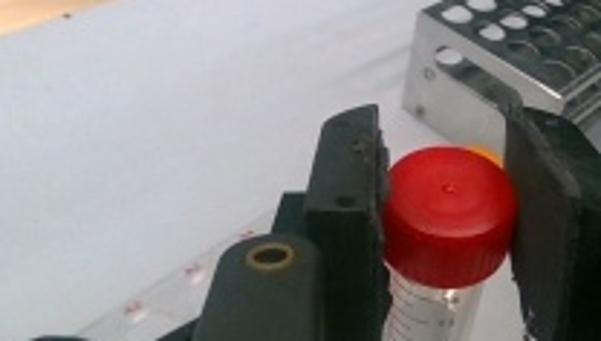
Estimate depth: the spot at column 573, row 333. (in millimetres) -> Approximately 79 mm
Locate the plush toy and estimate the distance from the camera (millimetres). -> Not found
What is the true 3D distance from the perforated metal rack seen at column 576, row 21 to the spot at column 325, row 203? (in millimetres) -> Approximately 338 mm
Locate a red screw cap and estimate the distance from the camera (millimetres). -> column 449, row 218, 92 mm
Depth to the spot at column 405, row 119, please. (in millimetres) -> Approximately 404 mm
